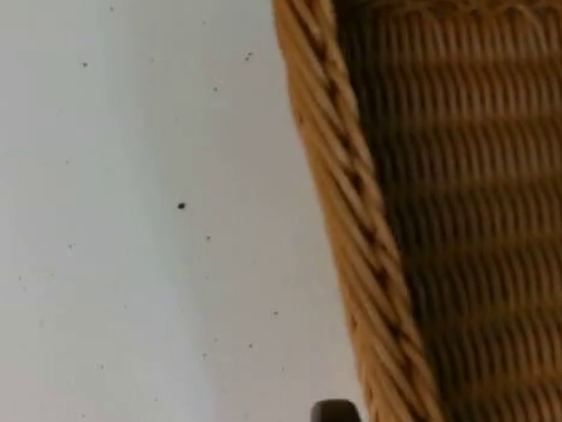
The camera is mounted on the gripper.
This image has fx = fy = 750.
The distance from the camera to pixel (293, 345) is 25 cm.
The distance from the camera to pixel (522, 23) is 29 cm.
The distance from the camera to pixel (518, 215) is 27 cm.
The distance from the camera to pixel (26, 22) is 25 cm.
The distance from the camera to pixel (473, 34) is 28 cm.
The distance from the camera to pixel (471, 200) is 26 cm.
